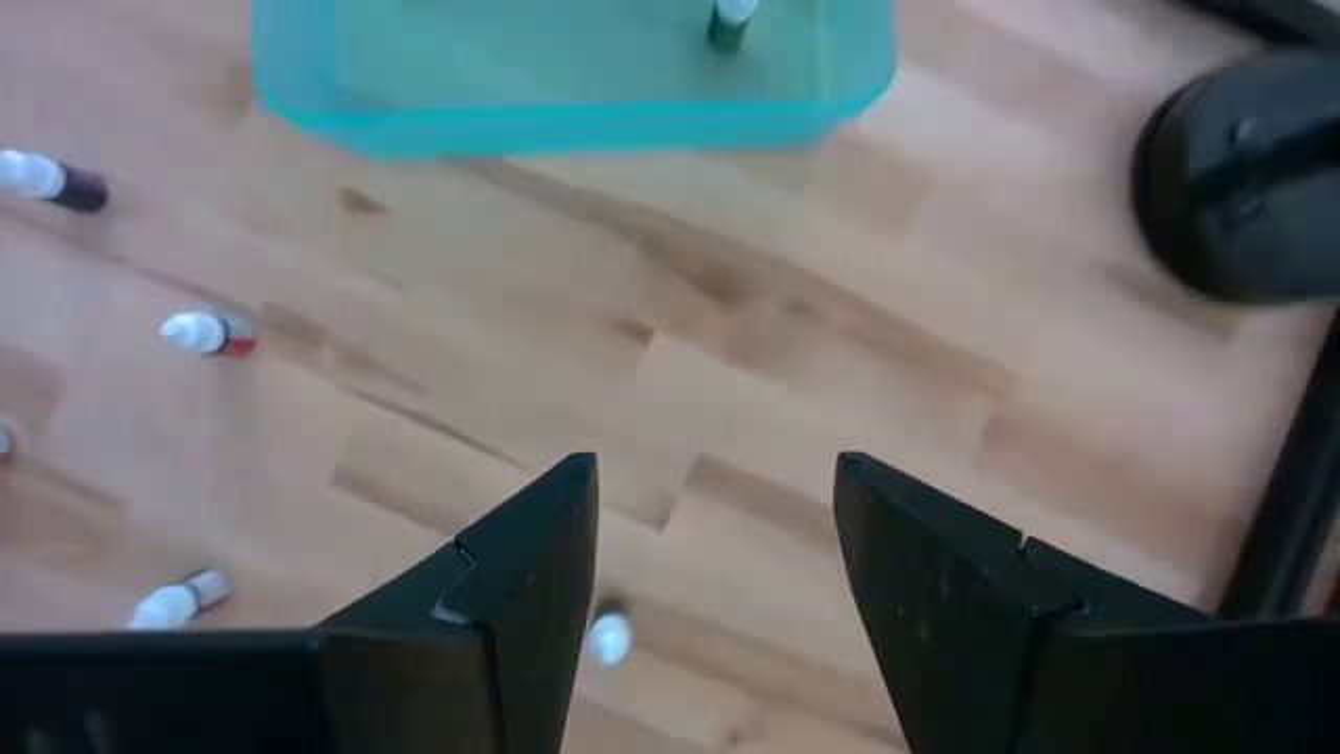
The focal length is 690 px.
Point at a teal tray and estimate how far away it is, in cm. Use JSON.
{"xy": [407, 76], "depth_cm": 32.9}
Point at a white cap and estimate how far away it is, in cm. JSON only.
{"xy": [193, 331], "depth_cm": 28.1}
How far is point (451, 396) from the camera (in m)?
0.328
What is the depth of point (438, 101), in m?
0.330
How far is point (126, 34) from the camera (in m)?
0.322
